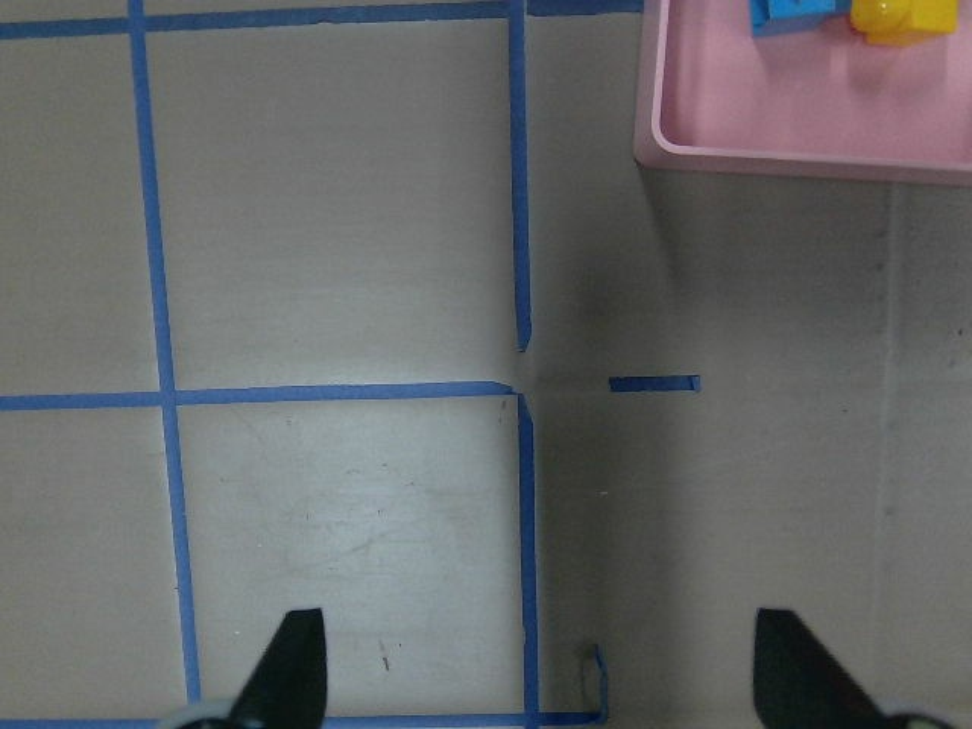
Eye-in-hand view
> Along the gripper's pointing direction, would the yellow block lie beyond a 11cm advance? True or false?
true
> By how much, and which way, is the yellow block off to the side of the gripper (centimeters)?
right: 23.1cm
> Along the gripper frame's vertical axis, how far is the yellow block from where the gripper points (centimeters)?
up: 22.7cm
